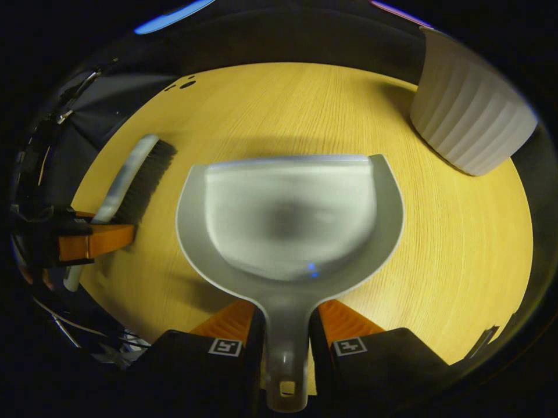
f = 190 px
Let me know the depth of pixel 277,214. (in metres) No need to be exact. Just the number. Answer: 0.17
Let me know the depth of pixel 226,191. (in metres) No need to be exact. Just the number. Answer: 0.18
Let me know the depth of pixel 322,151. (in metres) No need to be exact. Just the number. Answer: 0.22
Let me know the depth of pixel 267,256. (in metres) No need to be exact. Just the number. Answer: 0.16
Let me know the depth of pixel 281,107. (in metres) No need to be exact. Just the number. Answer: 0.26
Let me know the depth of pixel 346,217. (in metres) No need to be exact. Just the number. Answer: 0.17
